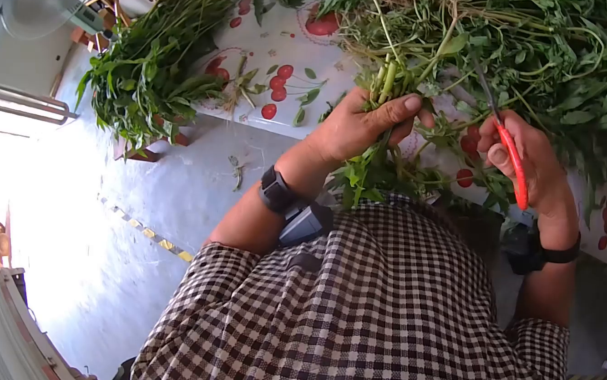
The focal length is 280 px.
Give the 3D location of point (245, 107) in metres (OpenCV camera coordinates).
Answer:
(-0.096, -0.132, 0.433)

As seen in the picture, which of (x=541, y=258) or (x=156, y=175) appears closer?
(x=541, y=258)

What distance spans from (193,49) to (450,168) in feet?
1.655

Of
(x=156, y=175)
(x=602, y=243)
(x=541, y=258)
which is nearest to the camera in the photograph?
(x=541, y=258)

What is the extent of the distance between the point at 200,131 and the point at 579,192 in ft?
5.108

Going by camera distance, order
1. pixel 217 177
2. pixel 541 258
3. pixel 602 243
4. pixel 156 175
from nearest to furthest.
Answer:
pixel 541 258
pixel 602 243
pixel 217 177
pixel 156 175

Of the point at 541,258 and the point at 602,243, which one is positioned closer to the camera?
the point at 541,258

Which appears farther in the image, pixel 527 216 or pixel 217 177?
pixel 217 177

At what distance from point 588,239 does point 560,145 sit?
17.3 cm

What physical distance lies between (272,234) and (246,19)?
15.81 inches

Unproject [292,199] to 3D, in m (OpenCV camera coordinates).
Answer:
(-0.012, 0.010, 0.318)

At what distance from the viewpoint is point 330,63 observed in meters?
0.399

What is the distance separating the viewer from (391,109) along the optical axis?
24.3 cm

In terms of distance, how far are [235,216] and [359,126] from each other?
18.8 centimetres

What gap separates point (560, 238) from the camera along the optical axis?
0.209 metres

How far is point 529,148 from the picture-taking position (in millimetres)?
208

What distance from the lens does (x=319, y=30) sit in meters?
0.408

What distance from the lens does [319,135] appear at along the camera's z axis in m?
0.287

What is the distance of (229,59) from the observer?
1.502ft

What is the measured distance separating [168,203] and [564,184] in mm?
1660

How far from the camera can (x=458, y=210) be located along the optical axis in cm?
51.8

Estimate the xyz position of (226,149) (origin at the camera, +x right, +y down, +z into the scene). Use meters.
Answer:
(-0.386, -0.199, 1.348)

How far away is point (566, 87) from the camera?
10.09 inches
